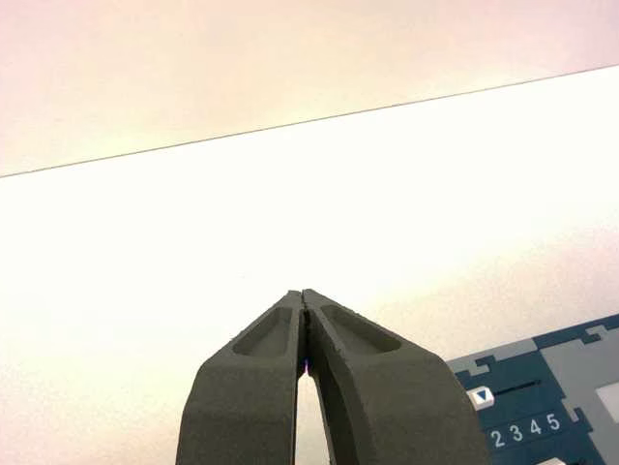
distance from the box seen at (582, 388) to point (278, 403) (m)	0.35
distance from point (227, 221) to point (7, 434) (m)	0.27
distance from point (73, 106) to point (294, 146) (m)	0.25
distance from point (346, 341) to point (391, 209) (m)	0.36
